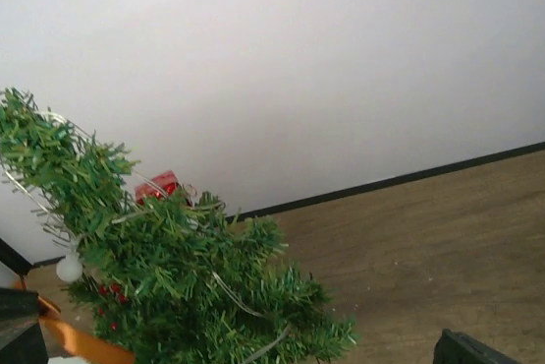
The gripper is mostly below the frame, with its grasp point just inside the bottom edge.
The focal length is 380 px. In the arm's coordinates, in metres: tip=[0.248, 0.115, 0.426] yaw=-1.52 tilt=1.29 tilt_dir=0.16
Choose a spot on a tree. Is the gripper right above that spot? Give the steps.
Tree: pixel (206, 300)
Where the gripper would land: below the picture
Gap right in the picture ≈ -0.085 m
Gap up in the picture ≈ 0.121 m
Picture right, in the arm's axes = (cos(yaw), sin(yaw)) = (cos(-1.52), sin(-1.52)) = (0.051, -0.999)
Picture up, in the arm's axes = (-sin(yaw), cos(yaw)) = (0.999, 0.051)
Move = gap right × picture right + gap up × picture up = -0.085 × (0.051, -0.999) + 0.121 × (0.999, 0.051) = (0.117, 0.091) m
Goal = tip + move = (0.248, 0.115) + (0.117, 0.091) = (0.365, 0.206) m
Distance to move = √(0.117² + 0.091²) = 0.148 m
Lined up (within 0.02 m)? 0.148 ≥ 0.02, so no
